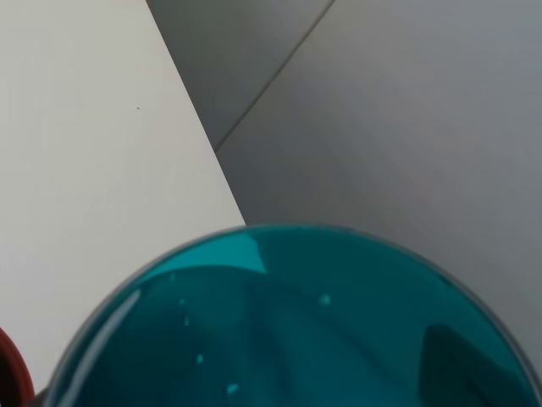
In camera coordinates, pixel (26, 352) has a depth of 0.243 metres.
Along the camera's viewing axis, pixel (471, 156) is 0.348 metres out.
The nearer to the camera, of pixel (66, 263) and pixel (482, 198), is pixel (66, 263).
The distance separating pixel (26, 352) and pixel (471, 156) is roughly 0.288 metres.
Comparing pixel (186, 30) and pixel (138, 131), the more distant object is pixel (186, 30).
